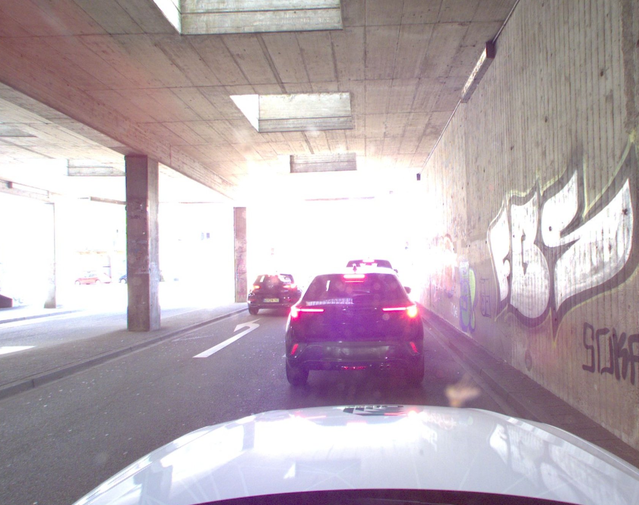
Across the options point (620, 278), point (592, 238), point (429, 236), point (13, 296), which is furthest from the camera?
point (13, 296)

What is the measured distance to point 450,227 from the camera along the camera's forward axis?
861 cm

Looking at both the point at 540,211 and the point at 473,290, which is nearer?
the point at 540,211

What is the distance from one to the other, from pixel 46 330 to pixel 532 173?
12289 mm

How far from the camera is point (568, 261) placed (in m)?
3.42

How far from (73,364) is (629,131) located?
7501mm

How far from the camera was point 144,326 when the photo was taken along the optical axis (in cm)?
908

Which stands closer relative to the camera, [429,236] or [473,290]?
[473,290]

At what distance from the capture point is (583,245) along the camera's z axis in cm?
315

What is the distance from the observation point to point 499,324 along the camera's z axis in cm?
537

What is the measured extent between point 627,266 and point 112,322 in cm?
1269

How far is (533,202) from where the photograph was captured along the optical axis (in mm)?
4220

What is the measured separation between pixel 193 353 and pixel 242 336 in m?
1.61

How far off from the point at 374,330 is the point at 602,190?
2.69 m

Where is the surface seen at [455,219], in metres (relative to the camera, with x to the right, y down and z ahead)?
(3.13, -0.75, 8.04)

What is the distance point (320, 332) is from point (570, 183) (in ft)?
10.5

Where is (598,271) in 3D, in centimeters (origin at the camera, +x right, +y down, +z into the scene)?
(248, 17, 295)

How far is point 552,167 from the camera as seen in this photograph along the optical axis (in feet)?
12.2

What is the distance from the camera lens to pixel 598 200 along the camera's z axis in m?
2.93

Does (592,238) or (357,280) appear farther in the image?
(357,280)

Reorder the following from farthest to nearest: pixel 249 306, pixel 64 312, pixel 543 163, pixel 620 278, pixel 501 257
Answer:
1. pixel 64 312
2. pixel 249 306
3. pixel 501 257
4. pixel 543 163
5. pixel 620 278

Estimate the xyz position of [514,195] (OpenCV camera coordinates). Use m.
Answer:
(2.69, -0.77, 4.75)

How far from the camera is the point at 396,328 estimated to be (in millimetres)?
4329
